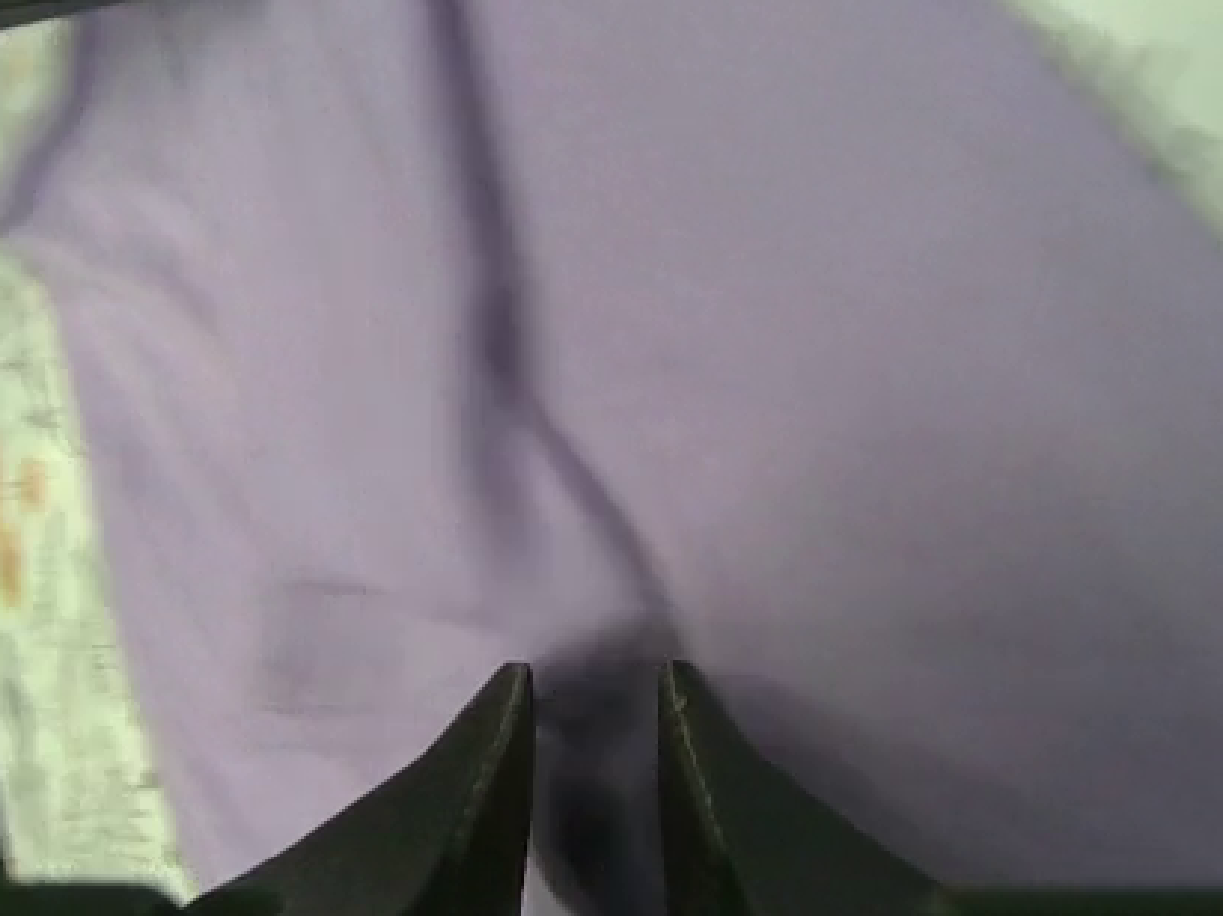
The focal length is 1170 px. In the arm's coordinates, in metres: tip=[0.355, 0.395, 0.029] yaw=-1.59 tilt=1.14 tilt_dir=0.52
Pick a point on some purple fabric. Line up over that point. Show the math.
Purple fabric: pixel (608, 272)
Going straight down, the gripper lands at: (643, 682)
Gap right in the image ≈ -0.009 m
Gap up in the image ≈ 0.057 m
Image right, in the arm's axes = (cos(yaw), sin(yaw)) = (cos(-1.59), sin(-1.59)) = (-0.019, -1.000)
Image up, in the arm's axes = (-sin(yaw), cos(yaw)) = (1.000, -0.019)
Move = gap right * image right + gap up * image up = -0.009 * (-0.019, -1.000) + 0.057 * (1.000, -0.019) = (0.057, 0.008) m
New position = tip + move = (0.355, 0.395) + (0.057, 0.008) = (0.412, 0.403) m
Distance to move = sqrt(0.057^2 + 0.008^2) = 0.058 m
Lined up to begin with (within 0.02 m)? 0.058 >= 0.02, so no
